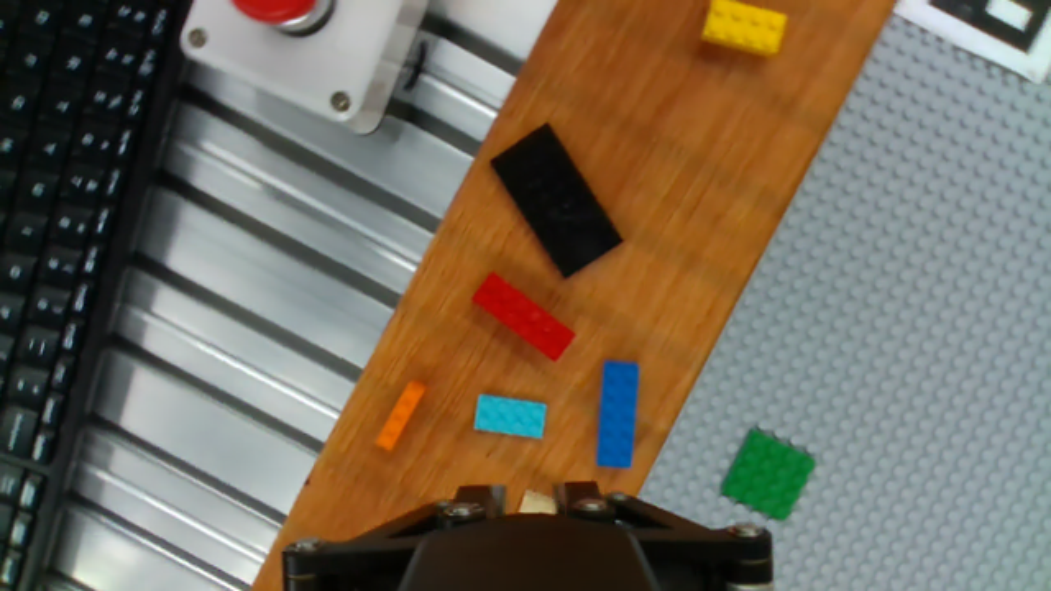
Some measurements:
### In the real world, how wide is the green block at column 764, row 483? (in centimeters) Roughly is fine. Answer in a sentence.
The physical width of the green block at column 764, row 483 comes out to 3 cm.

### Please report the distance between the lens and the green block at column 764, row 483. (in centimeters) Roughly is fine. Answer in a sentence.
Measured from the camera, the green block at column 764, row 483 is 34 cm away.

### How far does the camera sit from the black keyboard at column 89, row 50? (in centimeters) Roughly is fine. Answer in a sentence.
The black keyboard at column 89, row 50 appears at a camera distance of 31 cm.

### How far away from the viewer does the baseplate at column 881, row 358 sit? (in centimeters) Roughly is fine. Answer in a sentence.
In this image, the depth of the baseplate at column 881, row 358 is roughly 33 cm.

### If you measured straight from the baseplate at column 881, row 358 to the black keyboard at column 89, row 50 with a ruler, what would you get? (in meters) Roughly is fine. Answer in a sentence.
In the real scene, the baseplate at column 881, row 358 and the black keyboard at column 89, row 50 are separated by 0.37 m, point to point.

